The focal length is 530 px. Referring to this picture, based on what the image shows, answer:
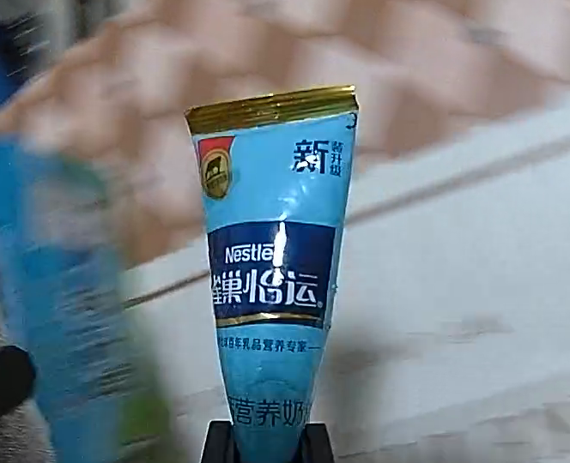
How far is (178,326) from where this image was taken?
316 mm

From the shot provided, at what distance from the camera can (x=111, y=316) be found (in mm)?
290

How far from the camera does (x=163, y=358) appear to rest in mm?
317

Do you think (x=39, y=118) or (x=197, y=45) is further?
(x=39, y=118)

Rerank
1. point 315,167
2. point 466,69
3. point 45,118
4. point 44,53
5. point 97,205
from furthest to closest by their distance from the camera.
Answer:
point 44,53 > point 45,118 > point 97,205 > point 466,69 > point 315,167

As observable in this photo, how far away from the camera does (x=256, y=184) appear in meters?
0.111

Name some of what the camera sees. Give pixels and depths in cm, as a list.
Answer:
- light blue Nestle milk-powder sachet (275, 270): 10.8 cm

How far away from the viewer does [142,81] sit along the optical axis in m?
0.354

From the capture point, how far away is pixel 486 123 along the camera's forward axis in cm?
25.7

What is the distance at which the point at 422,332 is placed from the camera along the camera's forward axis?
0.256 m

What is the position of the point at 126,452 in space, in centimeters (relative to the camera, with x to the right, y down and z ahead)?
(-8.7, 12.0, 26.2)

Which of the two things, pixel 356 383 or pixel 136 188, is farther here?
pixel 136 188

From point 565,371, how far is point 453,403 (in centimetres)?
5.9

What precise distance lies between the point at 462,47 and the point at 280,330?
0.733 ft

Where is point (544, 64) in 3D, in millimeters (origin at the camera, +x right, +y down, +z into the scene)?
(137, -92, 247)

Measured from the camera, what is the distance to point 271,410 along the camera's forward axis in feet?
0.348

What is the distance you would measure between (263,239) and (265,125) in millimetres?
25

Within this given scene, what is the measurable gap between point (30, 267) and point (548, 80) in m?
0.283
